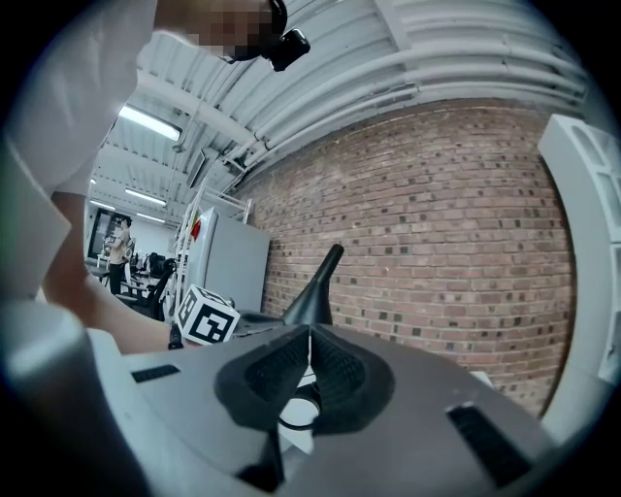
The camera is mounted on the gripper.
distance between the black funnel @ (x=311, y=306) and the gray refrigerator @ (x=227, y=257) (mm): 850
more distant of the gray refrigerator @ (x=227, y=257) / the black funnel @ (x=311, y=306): gray refrigerator
